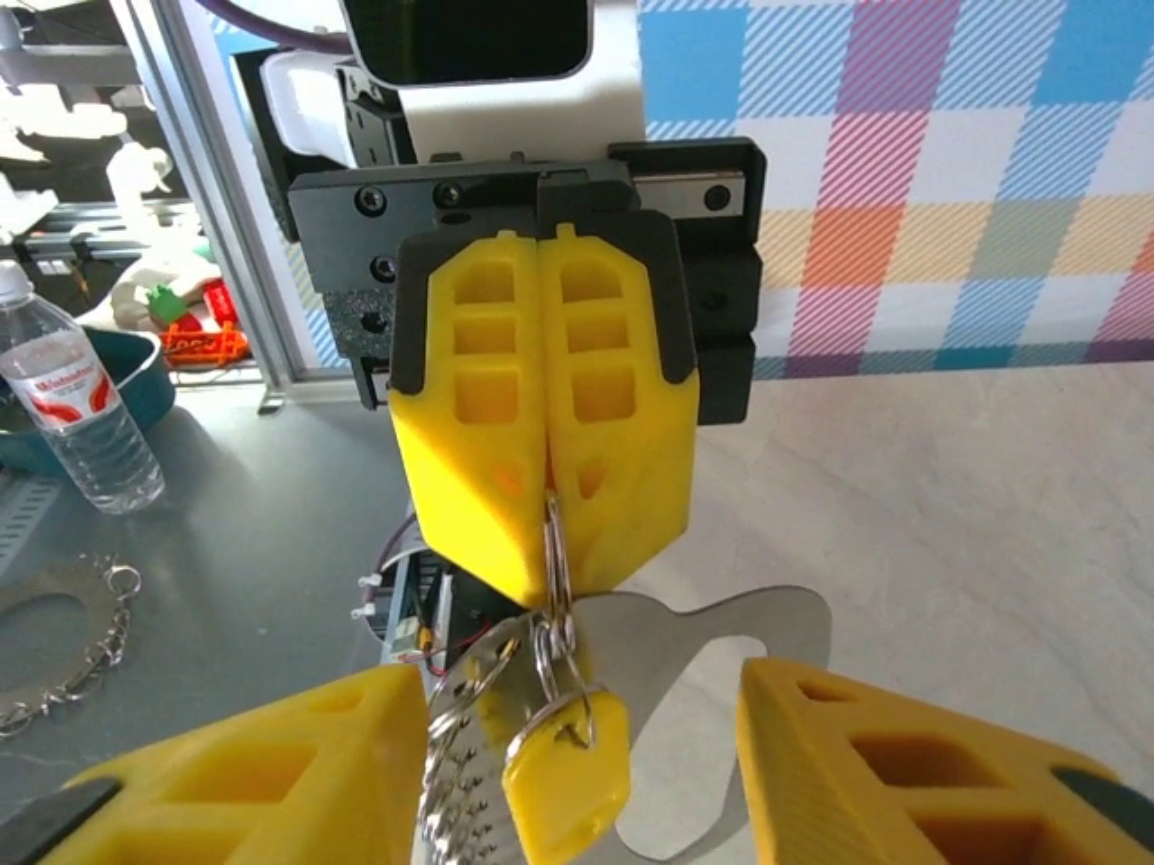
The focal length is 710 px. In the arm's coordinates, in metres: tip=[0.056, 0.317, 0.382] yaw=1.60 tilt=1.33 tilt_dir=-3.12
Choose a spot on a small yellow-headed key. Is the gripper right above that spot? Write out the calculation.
Small yellow-headed key: pixel (574, 775)
Spot straight below the gripper: (580, 800)
Offset right in the picture ~ -0.001 m
Offset up in the picture ~ 0.004 m
Picture right, in the arm's axes = (cos(yaw), sin(yaw)) = (cos(1.60), sin(1.60)) = (-0.029, 1.000)
Picture up, in the arm's axes = (-sin(yaw), cos(yaw)) = (-1.000, -0.029)
Move = offset right * picture right + offset up * picture up = -0.001 * (-0.029, 1.000) + 0.004 * (-1.000, -0.029) = (-0.004, -0.001) m
Goal = tip + move = (0.056, 0.317) + (-0.004, -0.001) = (0.052, 0.316) m
Length of the move = sqrt((-0.004)**2 + (-0.001)**2) = 0.004 m
Lined up (within 0.02 m)? 0.004 < 0.02, so yes
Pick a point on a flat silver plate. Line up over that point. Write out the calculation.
Flat silver plate: pixel (722, 658)
Spot straight below the gripper: (580, 800)
Offset right in the picture ~ 0.104 m
Offset up in the picture ~ 0.237 m
Picture right, in the arm's axes = (cos(yaw), sin(yaw)) = (cos(1.60), sin(1.60)) = (-0.029, 1.000)
Picture up, in the arm's axes = (-sin(yaw), cos(yaw)) = (-1.000, -0.029)
Move = offset right * picture right + offset up * picture up = 0.104 * (-0.029, 1.000) + 0.237 * (-1.000, -0.029) = (-0.240, 0.097) m
Goal = tip + move = (0.056, 0.317) + (-0.240, 0.097) = (-0.184, 0.414) m
Length of the move = sqrt((-0.240)**2 + 0.097**2) = 0.259 m
Already lined up (within 0.02 m)? 0.259 >= 0.02, so no
